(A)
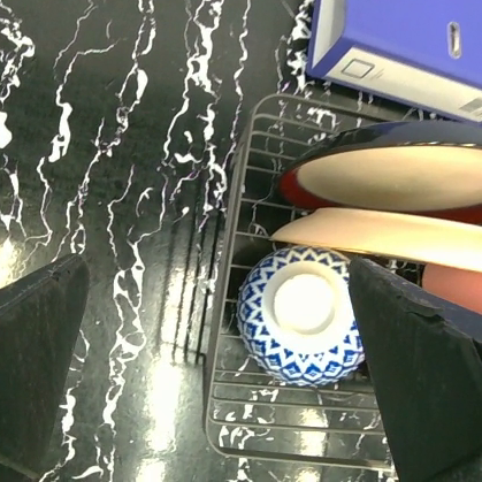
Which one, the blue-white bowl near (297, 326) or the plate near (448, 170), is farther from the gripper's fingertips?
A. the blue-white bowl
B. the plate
B.
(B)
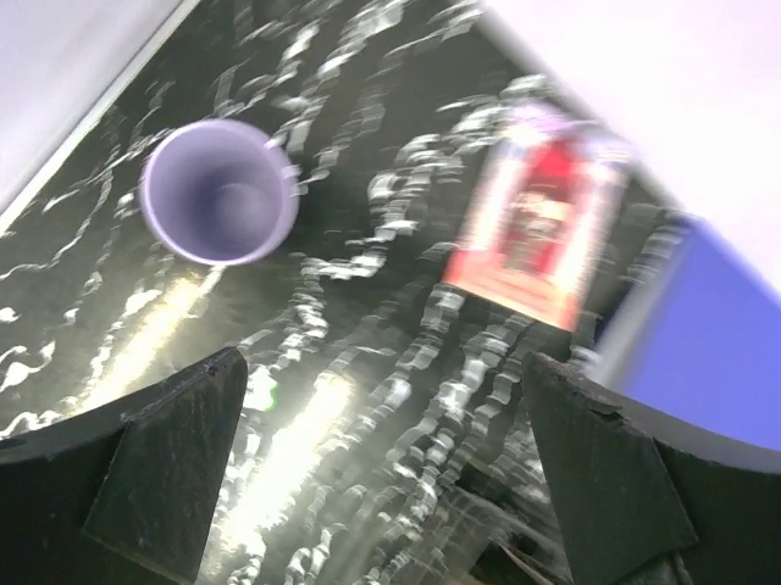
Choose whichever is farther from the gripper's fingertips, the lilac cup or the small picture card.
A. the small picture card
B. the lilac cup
A.
